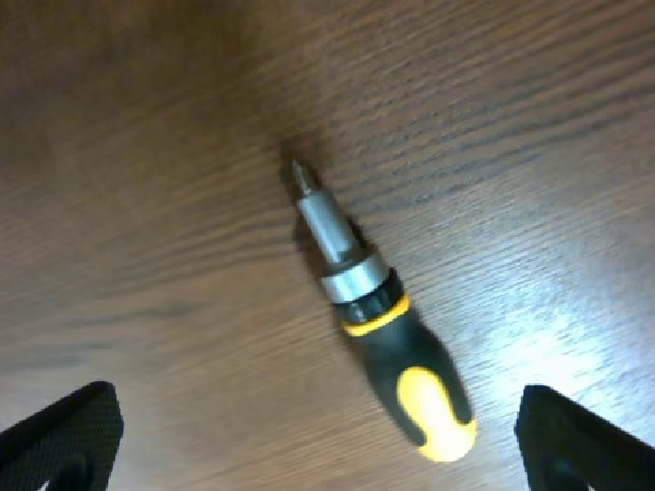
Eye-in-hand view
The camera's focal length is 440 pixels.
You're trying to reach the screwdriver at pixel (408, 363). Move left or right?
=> Right.
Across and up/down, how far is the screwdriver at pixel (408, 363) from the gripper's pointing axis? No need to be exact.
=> Right: 0.03 meters, down: 0.03 meters.
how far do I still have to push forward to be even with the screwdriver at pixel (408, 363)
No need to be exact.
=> 0.05 meters.
